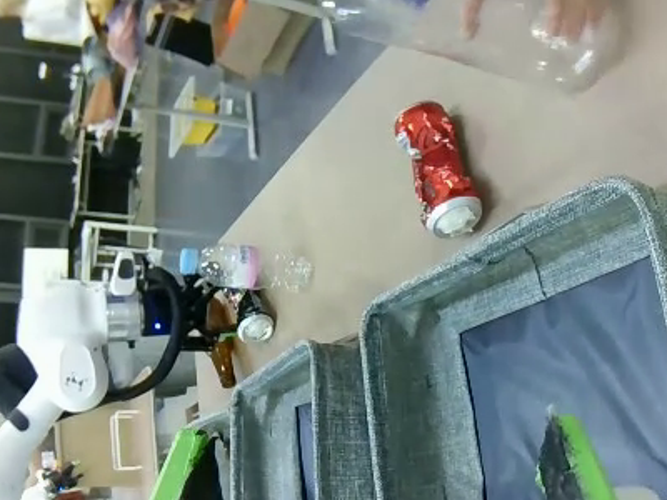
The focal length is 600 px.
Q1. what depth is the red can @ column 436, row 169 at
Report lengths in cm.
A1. Looks like 52.1 centimeters.

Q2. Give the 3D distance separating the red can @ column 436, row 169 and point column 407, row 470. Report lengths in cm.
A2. It comes to 26.2 centimeters.

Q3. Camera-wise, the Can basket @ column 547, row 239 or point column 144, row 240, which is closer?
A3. It's the Can basket @ column 547, row 239.

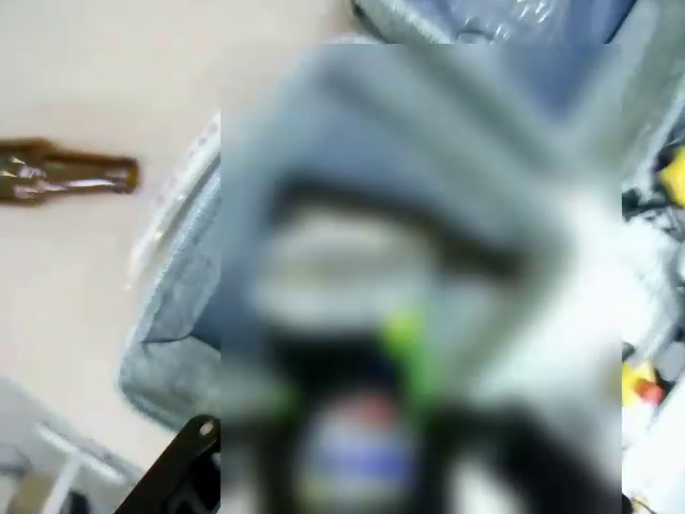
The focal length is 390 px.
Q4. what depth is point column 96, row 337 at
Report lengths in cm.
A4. Looks like 29.5 centimeters.

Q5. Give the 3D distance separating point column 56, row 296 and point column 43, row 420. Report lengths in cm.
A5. It comes to 17.1 centimeters.

